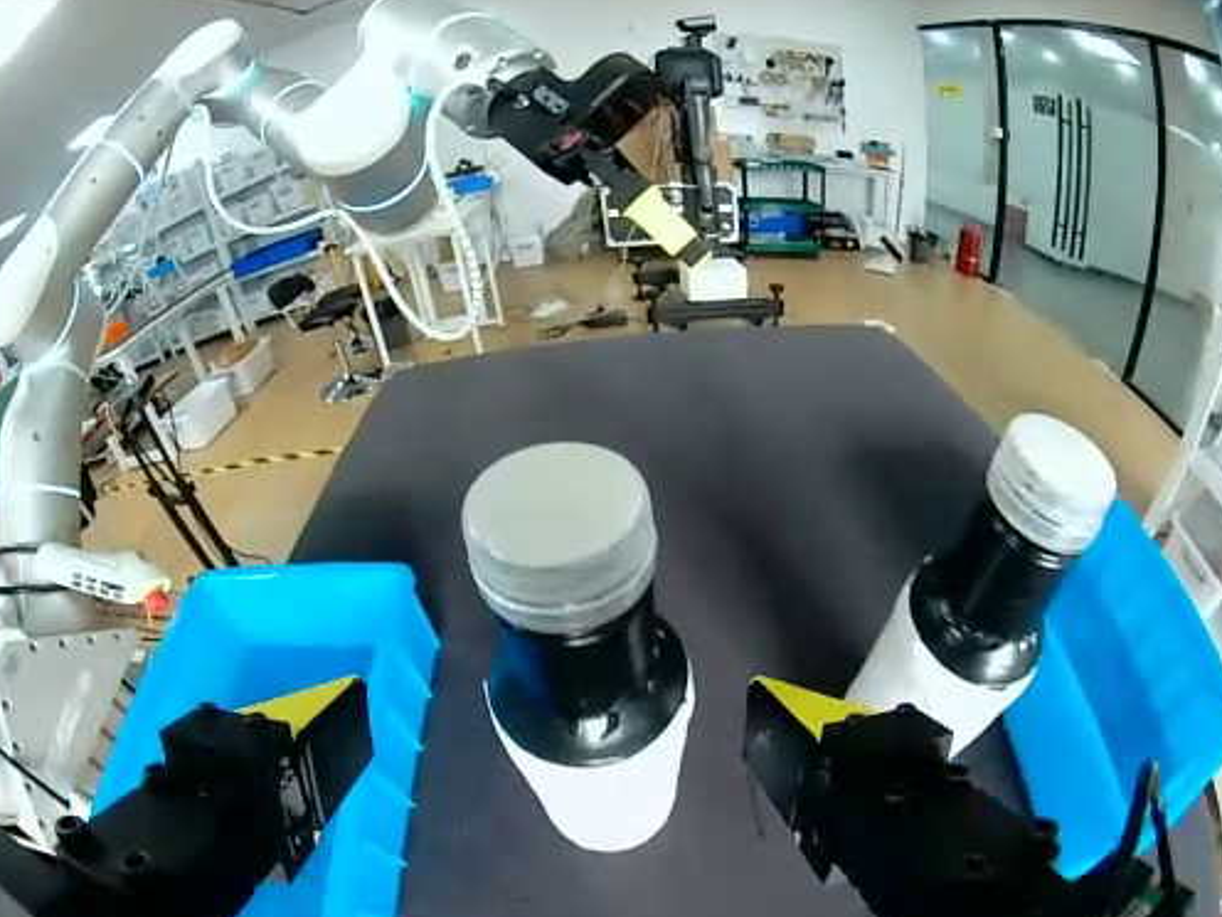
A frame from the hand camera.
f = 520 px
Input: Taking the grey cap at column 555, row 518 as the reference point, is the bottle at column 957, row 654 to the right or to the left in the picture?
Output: Right
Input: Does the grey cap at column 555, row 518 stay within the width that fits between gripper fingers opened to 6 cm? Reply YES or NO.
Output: YES
